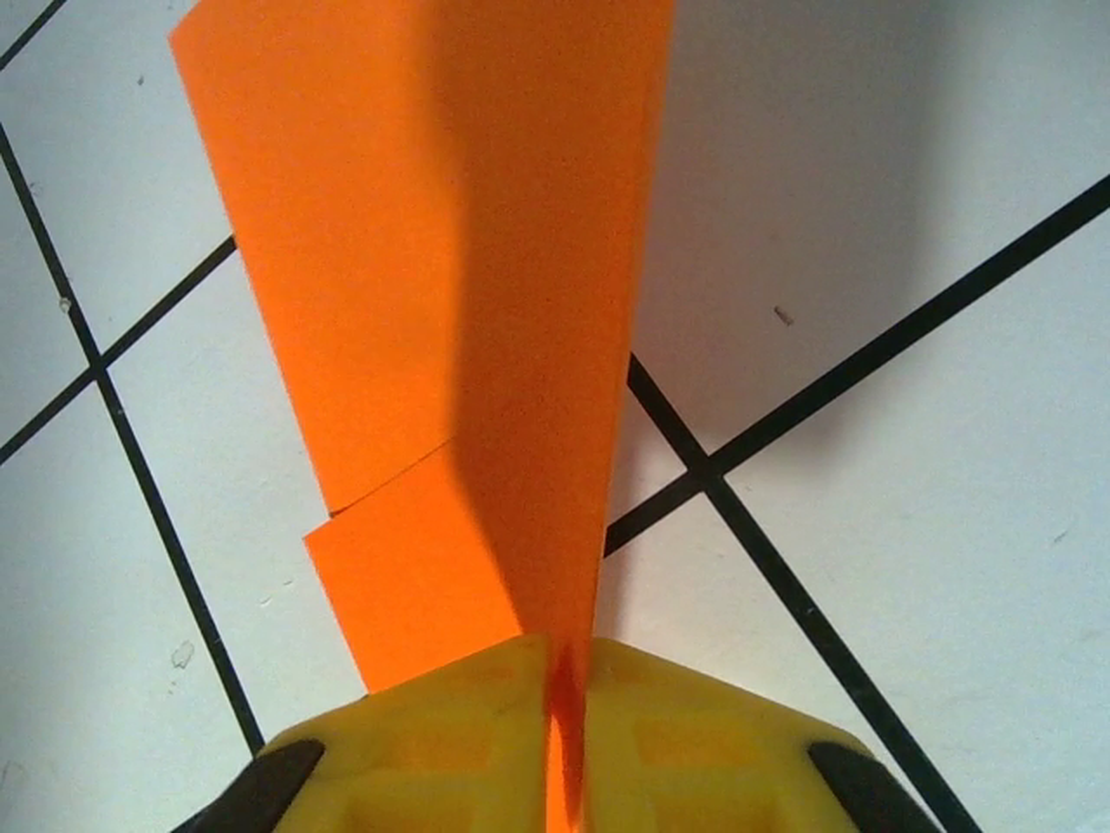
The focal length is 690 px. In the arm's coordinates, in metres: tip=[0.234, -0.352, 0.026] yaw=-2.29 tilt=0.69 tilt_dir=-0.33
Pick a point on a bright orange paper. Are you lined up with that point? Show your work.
Bright orange paper: pixel (434, 163)
Going straight down, the gripper lands at: (597, 648)
Gap right in the image ≈ -0.028 m
Gap up in the image ≈ 0.086 m
Image right, in the arm's axes = (cos(yaw), sin(yaw)) = (cos(-2.29), sin(-2.29)) = (-0.659, -0.752)
Image up, in the arm's axes = (-sin(yaw), cos(yaw)) = (0.752, -0.659)
Move = gap right × image right + gap up × image up = -0.028 × (-0.659, -0.752) + 0.086 × (0.752, -0.659) = (0.083, -0.036) m
Goal = tip + move = (0.234, -0.352) + (0.083, -0.036) = (0.317, -0.388) m
Distance to move = √(0.083² + (-0.036)²) = 0.090 m
Lined up (within 0.02 m)? 0.090 ≥ 0.02, so no
